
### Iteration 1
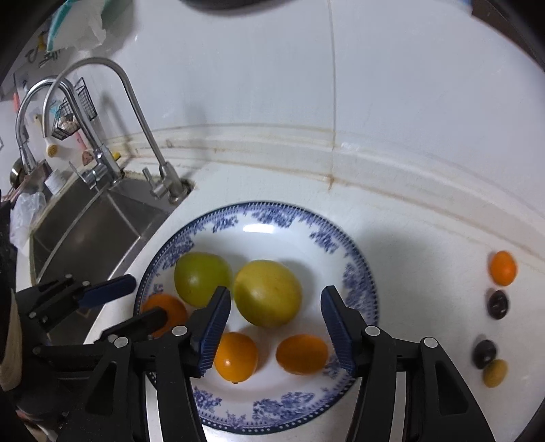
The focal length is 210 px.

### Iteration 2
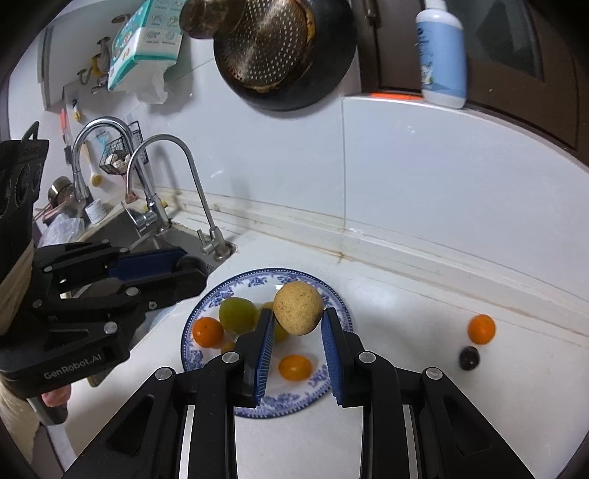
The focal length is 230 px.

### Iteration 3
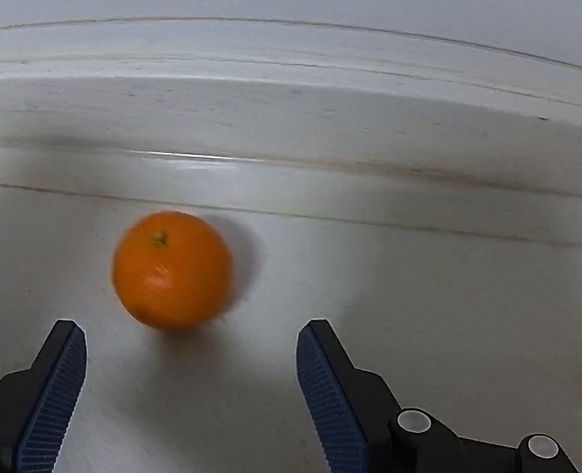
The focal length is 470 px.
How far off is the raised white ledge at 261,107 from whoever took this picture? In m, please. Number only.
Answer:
0.189
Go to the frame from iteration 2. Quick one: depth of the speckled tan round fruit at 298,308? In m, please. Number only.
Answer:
0.113
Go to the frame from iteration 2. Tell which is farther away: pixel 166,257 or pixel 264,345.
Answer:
pixel 166,257
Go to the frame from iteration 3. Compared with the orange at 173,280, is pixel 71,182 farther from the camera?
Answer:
Yes
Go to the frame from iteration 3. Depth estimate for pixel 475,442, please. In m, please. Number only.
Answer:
0.084
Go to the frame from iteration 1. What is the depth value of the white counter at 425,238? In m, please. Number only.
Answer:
0.187
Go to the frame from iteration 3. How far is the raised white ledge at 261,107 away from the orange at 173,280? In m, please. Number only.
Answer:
0.084
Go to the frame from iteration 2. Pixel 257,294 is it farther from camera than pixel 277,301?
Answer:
Yes
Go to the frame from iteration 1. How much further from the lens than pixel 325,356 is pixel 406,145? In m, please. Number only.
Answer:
0.067
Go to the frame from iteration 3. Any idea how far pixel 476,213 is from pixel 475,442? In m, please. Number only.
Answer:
0.137
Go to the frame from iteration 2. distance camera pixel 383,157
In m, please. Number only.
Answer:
0.256
